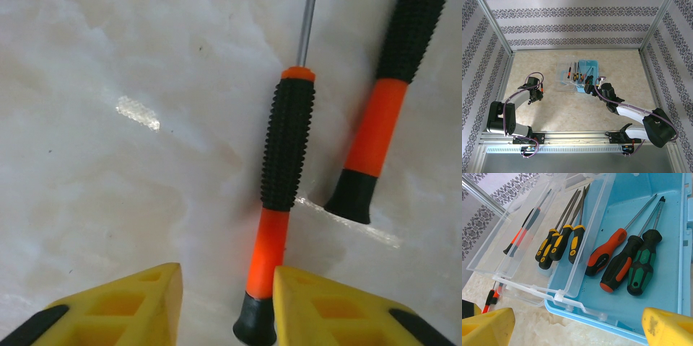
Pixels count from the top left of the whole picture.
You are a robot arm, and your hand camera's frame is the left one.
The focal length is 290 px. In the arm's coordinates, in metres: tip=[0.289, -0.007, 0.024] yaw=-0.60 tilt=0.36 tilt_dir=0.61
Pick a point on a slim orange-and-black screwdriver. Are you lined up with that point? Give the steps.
Slim orange-and-black screwdriver: at (285, 180)
Going straight down, the gripper lands at: (224, 263)
Error right in the picture ~ 0.018 m
Error up in the picture ~ 0.033 m
Picture right, in the arm's axes = (cos(yaw), sin(yaw)) = (cos(-0.60), sin(-0.60)) = (0.825, -0.565)
Picture up, in the arm's axes = (-sin(yaw), cos(yaw)) = (0.565, 0.825)
Move = error right * picture right + error up * picture up = 0.018 * (0.825, -0.565) + 0.033 * (0.565, 0.825) = (0.033, 0.017) m
Target = tip + move = (0.289, -0.007) + (0.033, 0.017) = (0.322, 0.010) m
Distance to move = sqrt(0.033**2 + 0.017**2) = 0.037 m
Lined up (within 0.02 m)? 0.037 >= 0.02, so no
